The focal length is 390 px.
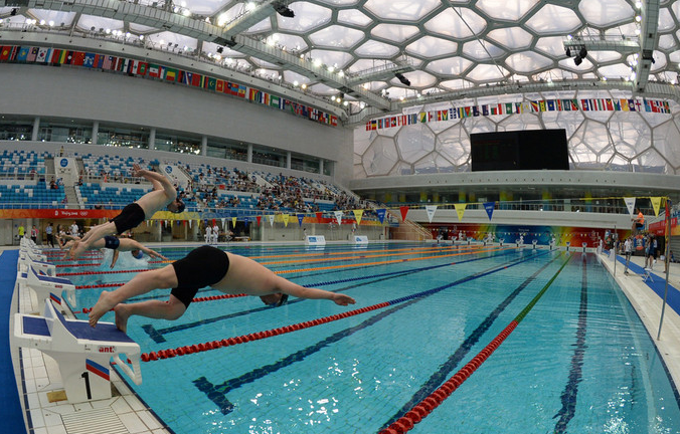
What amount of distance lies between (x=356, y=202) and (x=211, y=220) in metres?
15.2

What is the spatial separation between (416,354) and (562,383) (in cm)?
115

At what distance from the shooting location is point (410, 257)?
14.9 meters

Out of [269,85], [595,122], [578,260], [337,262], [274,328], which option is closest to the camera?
[274,328]

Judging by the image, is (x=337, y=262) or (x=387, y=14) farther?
(x=387, y=14)

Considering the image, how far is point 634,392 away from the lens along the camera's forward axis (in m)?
2.93

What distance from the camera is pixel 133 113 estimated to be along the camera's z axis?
24151mm

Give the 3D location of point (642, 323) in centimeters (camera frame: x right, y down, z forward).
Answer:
(377, 135, 507)

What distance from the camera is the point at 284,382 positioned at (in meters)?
2.86

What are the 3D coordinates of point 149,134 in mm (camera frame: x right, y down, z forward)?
(-12742, -5511, 25630)

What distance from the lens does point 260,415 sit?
2313mm

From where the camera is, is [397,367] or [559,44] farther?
[559,44]

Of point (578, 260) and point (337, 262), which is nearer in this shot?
point (337, 262)

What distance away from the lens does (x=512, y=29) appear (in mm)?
22175

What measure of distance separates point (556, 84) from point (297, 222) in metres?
19.6

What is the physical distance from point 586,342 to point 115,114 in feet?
87.1

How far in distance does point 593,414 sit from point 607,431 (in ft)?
0.75

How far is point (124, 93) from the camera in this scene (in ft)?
78.5

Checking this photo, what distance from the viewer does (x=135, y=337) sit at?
3.79m

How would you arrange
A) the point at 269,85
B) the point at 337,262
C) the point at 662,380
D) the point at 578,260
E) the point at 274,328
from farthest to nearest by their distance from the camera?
the point at 269,85
the point at 578,260
the point at 337,262
the point at 274,328
the point at 662,380

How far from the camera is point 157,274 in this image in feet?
6.47

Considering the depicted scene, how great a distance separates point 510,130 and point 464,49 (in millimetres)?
12940

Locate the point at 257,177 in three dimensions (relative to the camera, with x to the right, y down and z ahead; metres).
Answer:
(-6.06, -2.85, 28.17)
